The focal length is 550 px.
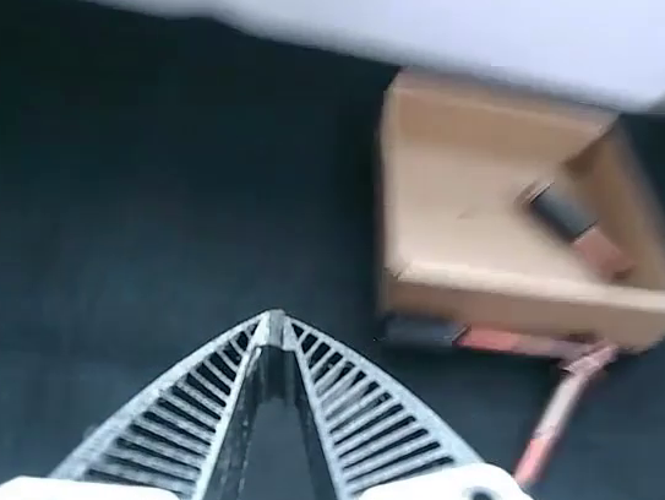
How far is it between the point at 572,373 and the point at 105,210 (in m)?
0.24

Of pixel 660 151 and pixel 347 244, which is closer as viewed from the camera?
pixel 347 244

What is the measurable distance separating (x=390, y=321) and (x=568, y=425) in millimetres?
89

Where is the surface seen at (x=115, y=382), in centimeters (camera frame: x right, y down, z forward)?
(-8.6, 5.3, 22.1)

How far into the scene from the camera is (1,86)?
321 mm

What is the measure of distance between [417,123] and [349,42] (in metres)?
0.12

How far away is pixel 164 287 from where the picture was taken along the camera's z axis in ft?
0.83

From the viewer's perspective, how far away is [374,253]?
0.29m

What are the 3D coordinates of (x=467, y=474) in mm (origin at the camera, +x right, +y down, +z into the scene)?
(19, 31, 78)

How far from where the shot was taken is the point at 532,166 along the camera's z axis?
0.37m

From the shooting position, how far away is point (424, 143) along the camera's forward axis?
359 millimetres

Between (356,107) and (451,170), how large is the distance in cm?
7.9

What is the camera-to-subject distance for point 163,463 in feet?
0.28

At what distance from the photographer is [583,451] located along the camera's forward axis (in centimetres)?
23.6

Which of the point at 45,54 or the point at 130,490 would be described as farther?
the point at 45,54

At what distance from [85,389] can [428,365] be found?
0.14 meters

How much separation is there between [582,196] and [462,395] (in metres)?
0.18

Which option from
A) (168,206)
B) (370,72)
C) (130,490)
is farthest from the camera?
(370,72)

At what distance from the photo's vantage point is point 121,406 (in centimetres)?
21.5

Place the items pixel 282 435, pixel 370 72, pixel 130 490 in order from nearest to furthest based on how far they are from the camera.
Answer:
pixel 130 490
pixel 282 435
pixel 370 72

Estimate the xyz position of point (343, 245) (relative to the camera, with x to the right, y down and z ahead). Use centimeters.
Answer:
(0.6, -0.2, 29.1)

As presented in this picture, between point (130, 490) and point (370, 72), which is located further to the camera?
point (370, 72)

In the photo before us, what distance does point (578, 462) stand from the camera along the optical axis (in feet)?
0.77
